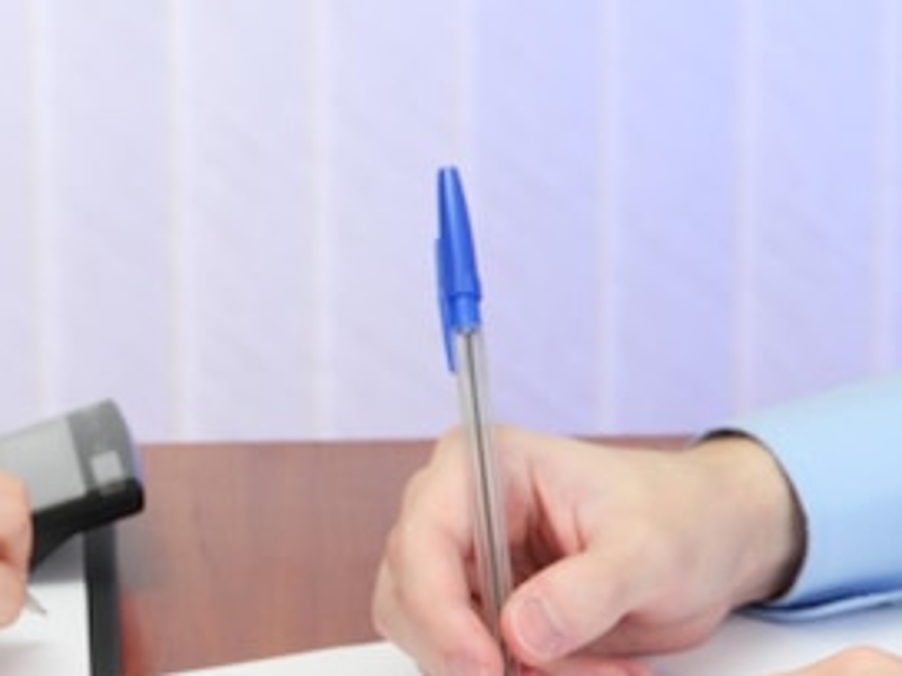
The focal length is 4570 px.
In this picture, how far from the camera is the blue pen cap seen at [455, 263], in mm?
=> 1154mm from the camera.
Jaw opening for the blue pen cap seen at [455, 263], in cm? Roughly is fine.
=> Something like 1cm.
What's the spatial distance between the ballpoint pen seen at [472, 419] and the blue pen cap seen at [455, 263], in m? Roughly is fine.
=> Close to 0.04m.
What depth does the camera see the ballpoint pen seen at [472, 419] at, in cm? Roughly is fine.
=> Looks like 118cm.
